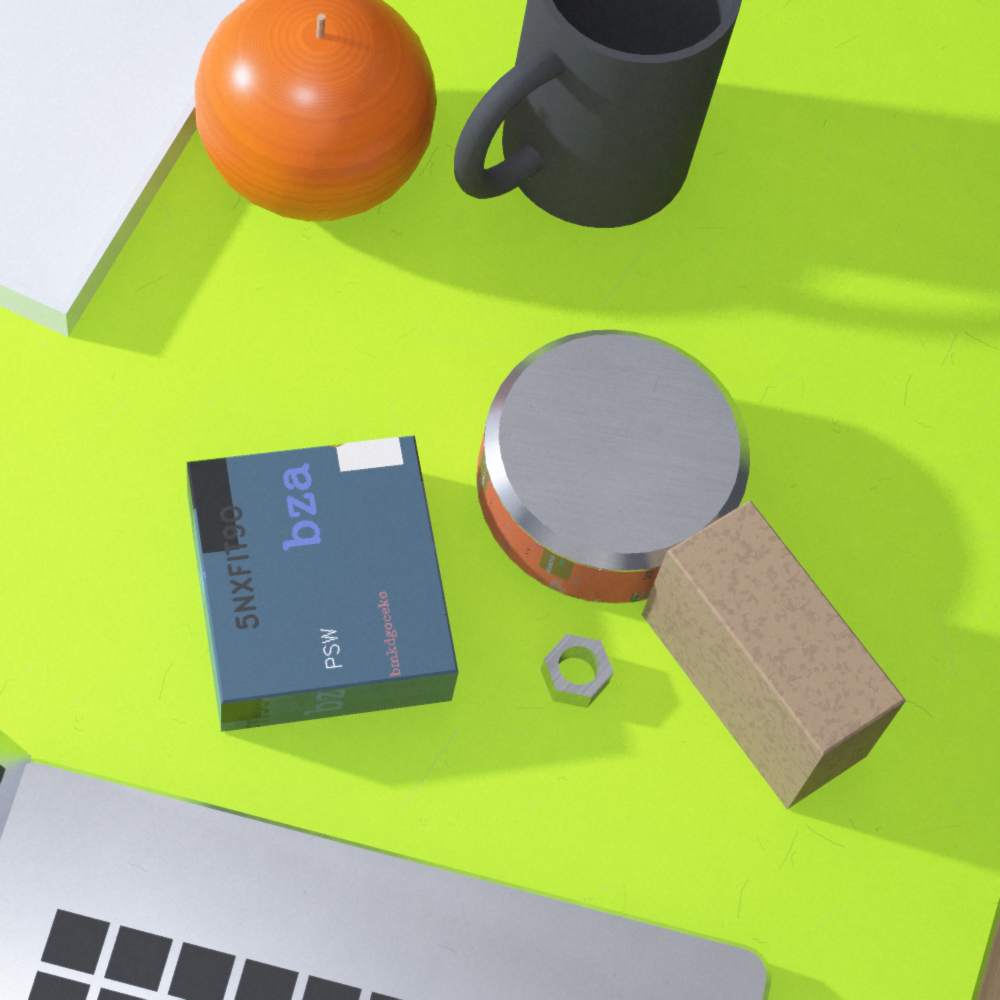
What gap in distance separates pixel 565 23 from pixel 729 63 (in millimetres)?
136

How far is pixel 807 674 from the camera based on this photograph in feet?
2.484

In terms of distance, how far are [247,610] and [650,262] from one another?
19.8 centimetres

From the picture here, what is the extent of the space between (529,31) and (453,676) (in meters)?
0.209

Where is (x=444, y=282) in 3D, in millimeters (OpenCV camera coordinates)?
(-19, -73, 861)

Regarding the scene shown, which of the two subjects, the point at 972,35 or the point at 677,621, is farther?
the point at 972,35

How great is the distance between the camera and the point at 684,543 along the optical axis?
0.771 meters

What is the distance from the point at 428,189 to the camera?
87.6cm

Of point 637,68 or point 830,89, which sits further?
point 830,89

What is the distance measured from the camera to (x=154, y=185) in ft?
2.812

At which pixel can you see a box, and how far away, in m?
(770, 654), 0.759 m

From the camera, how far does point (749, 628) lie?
0.761 meters

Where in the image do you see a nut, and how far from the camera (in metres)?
(583, 652), 0.803 metres

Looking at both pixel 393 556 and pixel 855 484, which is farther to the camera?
pixel 855 484

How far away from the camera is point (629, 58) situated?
788mm

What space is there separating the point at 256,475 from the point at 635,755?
14.7 centimetres

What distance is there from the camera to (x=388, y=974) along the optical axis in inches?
29.41

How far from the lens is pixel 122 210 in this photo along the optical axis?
2.763ft

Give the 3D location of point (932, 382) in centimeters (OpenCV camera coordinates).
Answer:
(14.7, -4.0, 86.4)
